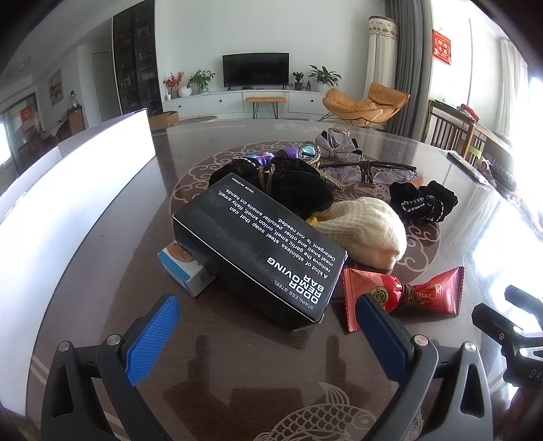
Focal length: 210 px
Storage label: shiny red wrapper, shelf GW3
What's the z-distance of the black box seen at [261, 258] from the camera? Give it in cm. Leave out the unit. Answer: 11.7
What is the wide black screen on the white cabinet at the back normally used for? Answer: Watching shows or films
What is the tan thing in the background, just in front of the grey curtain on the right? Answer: It is a curved lounge chair.
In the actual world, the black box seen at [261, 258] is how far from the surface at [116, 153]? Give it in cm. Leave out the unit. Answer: 29.0
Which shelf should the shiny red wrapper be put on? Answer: Shelf GW3
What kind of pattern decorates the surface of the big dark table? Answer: It has ornate, lace-like designs on it.
